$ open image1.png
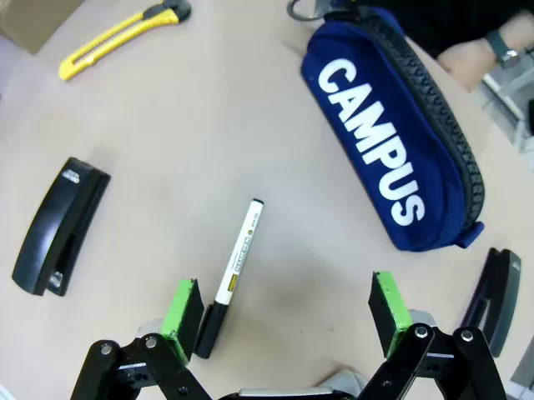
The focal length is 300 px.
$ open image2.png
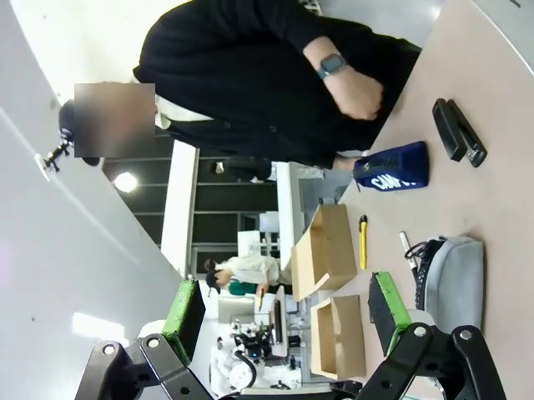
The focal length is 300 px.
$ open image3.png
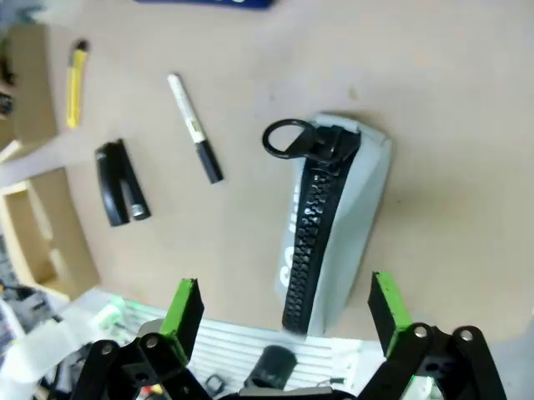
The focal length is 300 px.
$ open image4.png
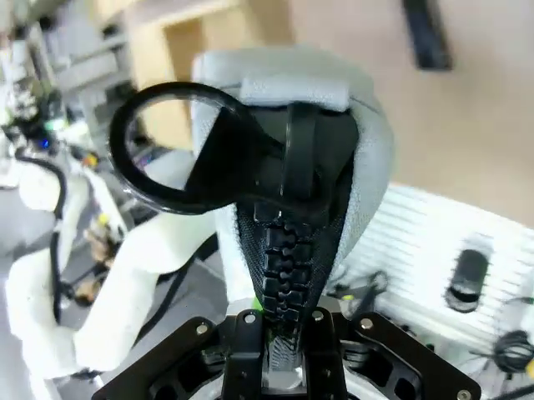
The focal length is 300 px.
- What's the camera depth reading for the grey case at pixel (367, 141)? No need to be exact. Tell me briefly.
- About 96 mm from the camera.
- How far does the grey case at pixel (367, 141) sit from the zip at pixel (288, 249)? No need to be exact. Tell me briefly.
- Roughly 44 mm in a straight line.
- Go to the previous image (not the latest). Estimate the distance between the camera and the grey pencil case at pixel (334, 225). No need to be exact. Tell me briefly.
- It's about 207 mm away.
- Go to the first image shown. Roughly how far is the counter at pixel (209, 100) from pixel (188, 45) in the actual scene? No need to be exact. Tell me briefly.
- Somewhere around 67 mm.
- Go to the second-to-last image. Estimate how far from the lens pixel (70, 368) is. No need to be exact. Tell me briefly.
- I'd estimate 2048 mm.
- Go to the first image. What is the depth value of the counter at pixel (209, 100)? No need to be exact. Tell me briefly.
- Close to 256 mm.
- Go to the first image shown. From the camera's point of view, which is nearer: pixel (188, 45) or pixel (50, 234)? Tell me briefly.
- Pixel (50, 234) is nearer the lens.
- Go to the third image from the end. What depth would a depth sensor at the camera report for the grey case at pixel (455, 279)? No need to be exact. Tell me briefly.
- Maybe 342 mm.
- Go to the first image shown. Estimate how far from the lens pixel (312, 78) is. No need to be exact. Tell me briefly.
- Roughly 255 mm from the viewpoint.
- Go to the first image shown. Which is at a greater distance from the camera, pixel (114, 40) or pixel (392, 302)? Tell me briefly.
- Pixel (114, 40) sits farther back.
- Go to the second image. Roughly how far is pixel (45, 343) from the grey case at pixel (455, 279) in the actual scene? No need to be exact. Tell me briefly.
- ~2337 mm
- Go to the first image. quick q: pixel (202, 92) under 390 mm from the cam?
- yep
